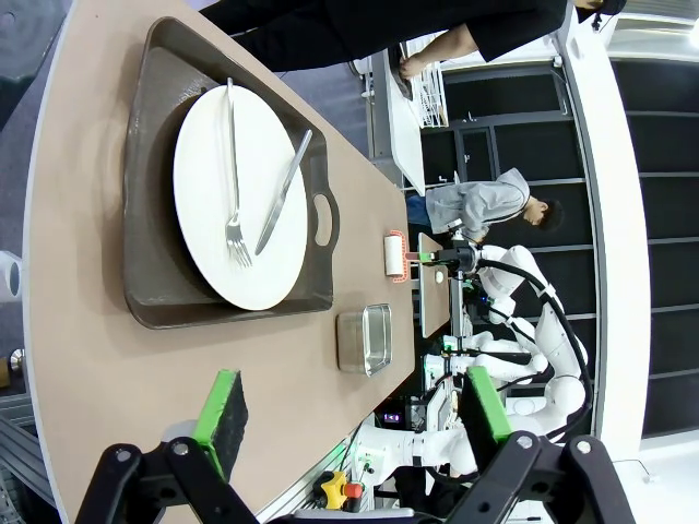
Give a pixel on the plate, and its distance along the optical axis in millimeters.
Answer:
(213, 164), 384 millimeters

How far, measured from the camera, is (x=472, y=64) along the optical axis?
3.965m

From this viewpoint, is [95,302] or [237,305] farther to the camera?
[237,305]

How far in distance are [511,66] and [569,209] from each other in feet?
5.955

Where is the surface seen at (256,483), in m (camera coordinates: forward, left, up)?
(0.427, 0.112, -0.262)

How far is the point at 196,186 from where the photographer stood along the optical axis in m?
0.358

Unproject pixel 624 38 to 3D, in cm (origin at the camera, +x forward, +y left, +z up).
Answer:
(302.6, -298.7, 248.3)

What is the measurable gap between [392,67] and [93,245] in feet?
4.626

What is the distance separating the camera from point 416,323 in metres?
2.093

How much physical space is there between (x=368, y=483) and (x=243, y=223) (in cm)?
99.3

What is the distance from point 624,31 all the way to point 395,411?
437.8 centimetres

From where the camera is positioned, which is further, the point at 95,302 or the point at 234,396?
the point at 95,302

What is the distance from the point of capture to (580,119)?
350.6 centimetres

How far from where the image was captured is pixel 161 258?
32.6cm

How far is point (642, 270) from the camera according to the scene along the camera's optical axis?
124.72 inches

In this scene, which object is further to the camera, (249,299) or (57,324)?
(249,299)

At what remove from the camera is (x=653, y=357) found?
3126 mm

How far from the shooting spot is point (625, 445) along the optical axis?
3.145 meters
